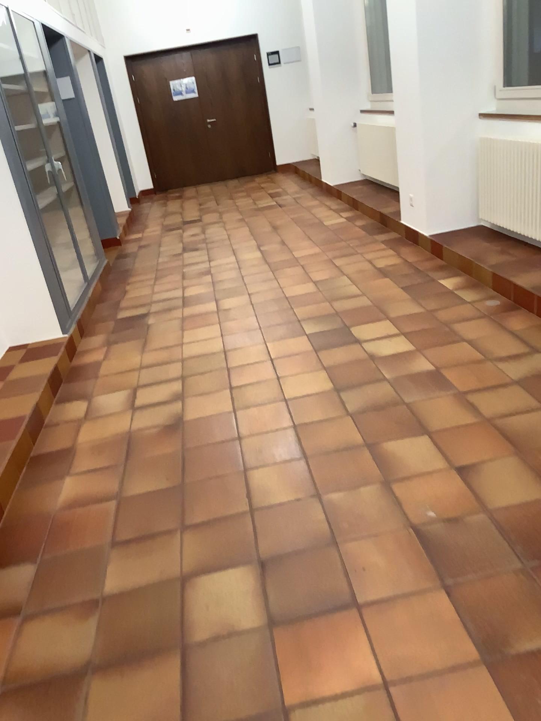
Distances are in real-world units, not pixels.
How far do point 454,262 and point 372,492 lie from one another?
2605 mm

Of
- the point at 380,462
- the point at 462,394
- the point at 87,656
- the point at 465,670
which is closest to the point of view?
the point at 465,670

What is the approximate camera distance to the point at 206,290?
4.61 metres

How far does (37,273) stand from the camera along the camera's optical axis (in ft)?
12.3

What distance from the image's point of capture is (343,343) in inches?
131

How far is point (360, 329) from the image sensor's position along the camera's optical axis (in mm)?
3465

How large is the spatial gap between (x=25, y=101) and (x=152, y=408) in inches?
87.2

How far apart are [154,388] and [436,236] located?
2735 mm

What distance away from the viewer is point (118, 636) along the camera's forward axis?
1694 millimetres

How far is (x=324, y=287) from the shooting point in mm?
4258

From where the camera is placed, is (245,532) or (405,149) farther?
(405,149)

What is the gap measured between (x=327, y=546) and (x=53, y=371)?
2168mm

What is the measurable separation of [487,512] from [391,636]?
572 millimetres

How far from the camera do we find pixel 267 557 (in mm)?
1886

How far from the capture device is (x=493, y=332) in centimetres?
317

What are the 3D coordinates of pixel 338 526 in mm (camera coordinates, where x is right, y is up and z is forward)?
(226, -571, 1969)

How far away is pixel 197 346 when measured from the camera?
3621 mm

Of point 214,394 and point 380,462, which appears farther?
point 214,394

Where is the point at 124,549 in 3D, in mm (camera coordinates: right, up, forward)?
(-494, -669, 2043)

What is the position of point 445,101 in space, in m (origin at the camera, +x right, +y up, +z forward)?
(1.29, 1.84, 4.39)

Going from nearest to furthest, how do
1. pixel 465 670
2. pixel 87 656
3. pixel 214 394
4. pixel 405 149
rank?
1. pixel 465 670
2. pixel 87 656
3. pixel 214 394
4. pixel 405 149

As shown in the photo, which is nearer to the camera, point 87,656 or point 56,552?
point 87,656

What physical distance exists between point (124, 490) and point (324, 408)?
3.07ft
